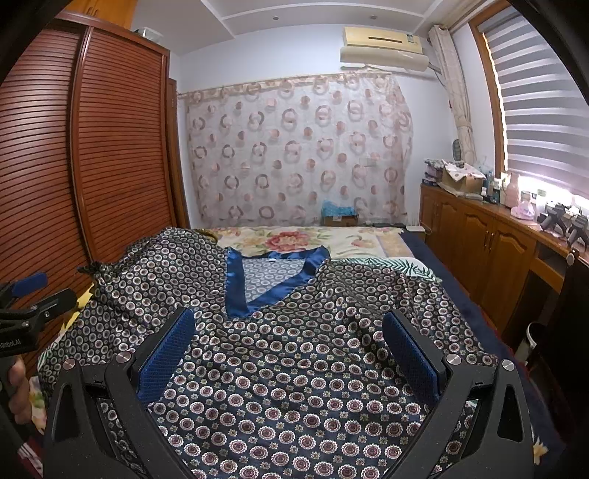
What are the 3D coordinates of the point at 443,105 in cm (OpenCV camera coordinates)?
(161.2, -144.2, 161.6)

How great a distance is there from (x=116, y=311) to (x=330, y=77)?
2330 mm

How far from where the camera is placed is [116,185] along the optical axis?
0.85 meters

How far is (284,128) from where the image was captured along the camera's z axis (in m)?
1.97

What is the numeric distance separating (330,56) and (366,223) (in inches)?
69.21

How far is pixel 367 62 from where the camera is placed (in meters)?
1.56

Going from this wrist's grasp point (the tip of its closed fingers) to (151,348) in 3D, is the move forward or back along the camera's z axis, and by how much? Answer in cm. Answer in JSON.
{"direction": "back", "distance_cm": 6.0}

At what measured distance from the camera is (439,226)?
1.67 meters

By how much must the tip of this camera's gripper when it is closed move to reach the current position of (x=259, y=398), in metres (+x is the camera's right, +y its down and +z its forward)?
(-0.031, 0.120, 0.062)

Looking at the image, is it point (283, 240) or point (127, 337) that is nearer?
point (127, 337)

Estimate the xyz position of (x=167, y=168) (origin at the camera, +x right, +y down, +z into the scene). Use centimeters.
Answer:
(-78.2, -49.2, 125.8)

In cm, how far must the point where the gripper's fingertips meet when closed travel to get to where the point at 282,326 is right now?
18.2

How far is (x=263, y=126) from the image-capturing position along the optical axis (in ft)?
6.51

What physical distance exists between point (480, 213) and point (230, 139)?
223.7cm

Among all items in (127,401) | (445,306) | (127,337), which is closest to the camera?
(127,401)

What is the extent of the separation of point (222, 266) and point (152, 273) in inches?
6.05

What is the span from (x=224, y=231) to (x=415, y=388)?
5.205 feet

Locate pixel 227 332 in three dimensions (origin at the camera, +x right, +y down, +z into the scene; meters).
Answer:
(-0.084, 0.122, 0.289)

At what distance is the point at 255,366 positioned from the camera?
23.0cm

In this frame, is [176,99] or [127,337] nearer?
[127,337]

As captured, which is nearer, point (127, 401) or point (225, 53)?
point (127, 401)

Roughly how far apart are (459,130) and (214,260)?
7.400ft

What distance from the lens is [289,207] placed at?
2238mm

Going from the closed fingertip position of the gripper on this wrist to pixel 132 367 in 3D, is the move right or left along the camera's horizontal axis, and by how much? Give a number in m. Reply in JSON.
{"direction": "left", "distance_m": 0.056}

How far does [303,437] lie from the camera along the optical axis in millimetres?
146

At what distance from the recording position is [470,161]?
4.729ft

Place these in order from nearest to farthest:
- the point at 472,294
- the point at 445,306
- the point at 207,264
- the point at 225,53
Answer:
the point at 445,306 → the point at 207,264 → the point at 472,294 → the point at 225,53
